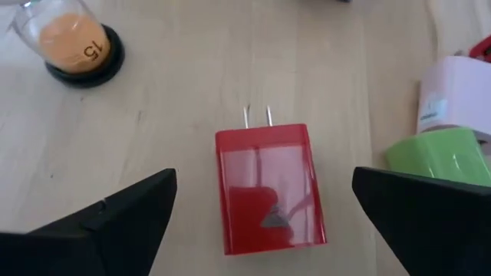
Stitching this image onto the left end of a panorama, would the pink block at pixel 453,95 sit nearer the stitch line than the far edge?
yes
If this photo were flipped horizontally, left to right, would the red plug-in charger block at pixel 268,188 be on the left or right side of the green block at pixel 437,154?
right
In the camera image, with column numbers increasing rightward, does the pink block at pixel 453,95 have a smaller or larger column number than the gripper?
larger
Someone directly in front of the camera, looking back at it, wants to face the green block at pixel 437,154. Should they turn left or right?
left
